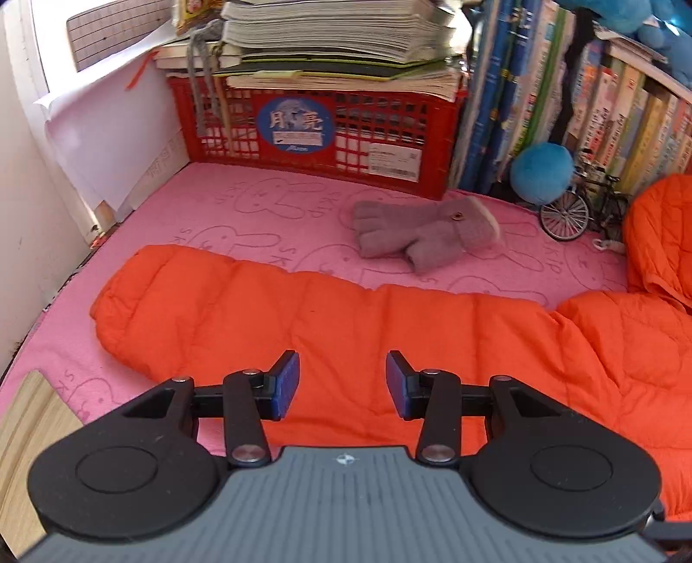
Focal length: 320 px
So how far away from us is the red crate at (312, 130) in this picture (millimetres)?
351 millimetres
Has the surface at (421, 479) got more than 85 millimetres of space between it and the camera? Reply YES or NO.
NO
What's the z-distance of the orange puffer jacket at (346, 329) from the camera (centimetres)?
21 centimetres
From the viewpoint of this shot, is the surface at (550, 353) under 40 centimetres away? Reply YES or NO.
YES
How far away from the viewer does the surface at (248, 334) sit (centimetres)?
21 centimetres
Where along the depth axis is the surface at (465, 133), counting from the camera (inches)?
12 inches
